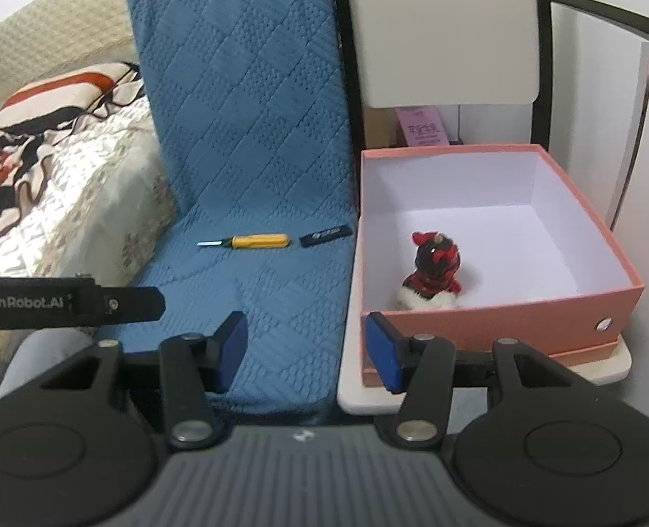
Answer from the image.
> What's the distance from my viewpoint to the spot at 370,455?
5.4 centimeters
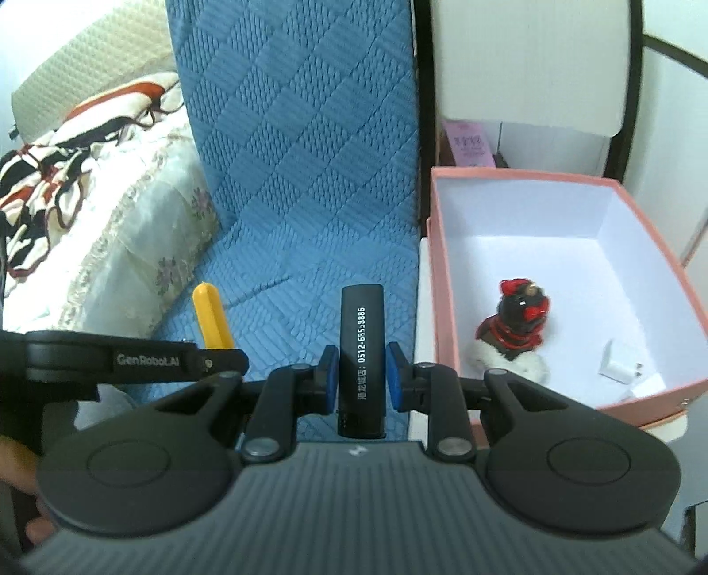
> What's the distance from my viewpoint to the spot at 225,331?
20.9 centimeters
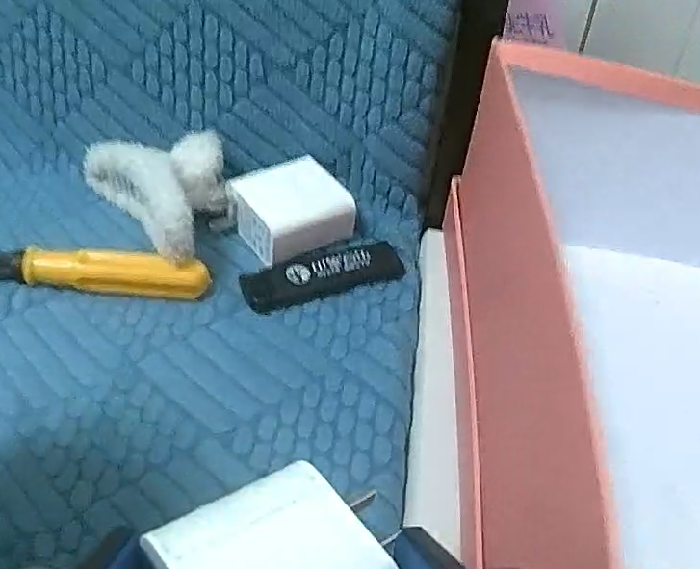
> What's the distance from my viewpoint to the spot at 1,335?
31.8 centimeters
